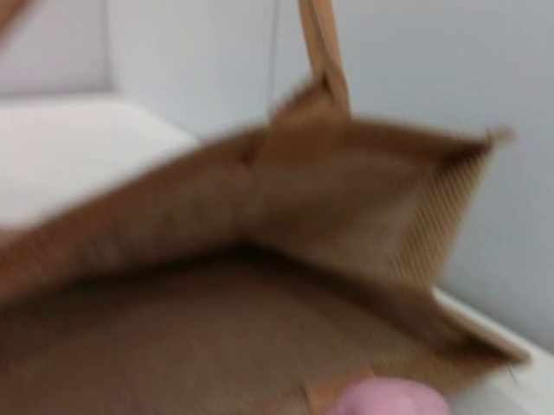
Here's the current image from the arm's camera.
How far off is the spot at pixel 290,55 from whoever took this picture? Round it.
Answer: Close to 52 cm.
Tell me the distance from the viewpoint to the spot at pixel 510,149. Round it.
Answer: Maybe 39 cm.
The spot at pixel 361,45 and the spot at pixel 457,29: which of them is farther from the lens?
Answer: The spot at pixel 361,45 is the more distant one.
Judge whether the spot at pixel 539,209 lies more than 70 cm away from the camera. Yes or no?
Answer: No
